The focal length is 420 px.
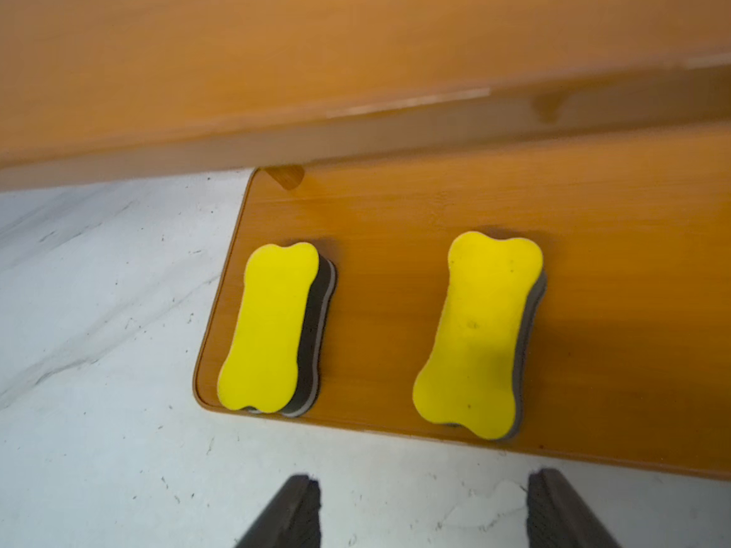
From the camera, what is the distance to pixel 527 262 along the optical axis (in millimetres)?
157

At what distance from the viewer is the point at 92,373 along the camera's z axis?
0.908 feet

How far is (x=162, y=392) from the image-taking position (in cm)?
24.9

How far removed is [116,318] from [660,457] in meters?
0.295

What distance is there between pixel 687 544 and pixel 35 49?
227mm

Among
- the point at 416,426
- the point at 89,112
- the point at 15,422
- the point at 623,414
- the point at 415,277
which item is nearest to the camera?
the point at 89,112

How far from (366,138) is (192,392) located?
0.196 meters

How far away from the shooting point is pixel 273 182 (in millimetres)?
256

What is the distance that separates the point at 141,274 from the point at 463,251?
21.8cm

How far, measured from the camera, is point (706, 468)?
12.9 centimetres

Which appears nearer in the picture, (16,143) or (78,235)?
(16,143)

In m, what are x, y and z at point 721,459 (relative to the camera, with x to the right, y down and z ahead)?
(0.117, 0.057, 0.128)

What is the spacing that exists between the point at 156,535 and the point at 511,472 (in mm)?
170

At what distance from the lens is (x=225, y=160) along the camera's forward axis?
7.9 cm

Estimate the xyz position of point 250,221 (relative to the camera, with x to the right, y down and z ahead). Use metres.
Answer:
(-0.064, -0.029, 0.253)

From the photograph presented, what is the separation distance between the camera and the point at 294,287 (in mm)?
199

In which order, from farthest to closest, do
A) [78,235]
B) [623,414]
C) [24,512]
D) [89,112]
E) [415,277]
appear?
1. [78,235]
2. [24,512]
3. [415,277]
4. [623,414]
5. [89,112]

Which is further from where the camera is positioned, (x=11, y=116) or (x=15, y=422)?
(x=15, y=422)

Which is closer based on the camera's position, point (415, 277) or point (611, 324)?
point (611, 324)

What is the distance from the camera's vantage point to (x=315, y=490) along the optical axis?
0.331 feet

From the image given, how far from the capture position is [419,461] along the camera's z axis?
0.179 metres

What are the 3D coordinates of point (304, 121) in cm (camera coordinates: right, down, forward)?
(-0.9, -2.1, 6.4)

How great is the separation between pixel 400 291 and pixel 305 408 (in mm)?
64
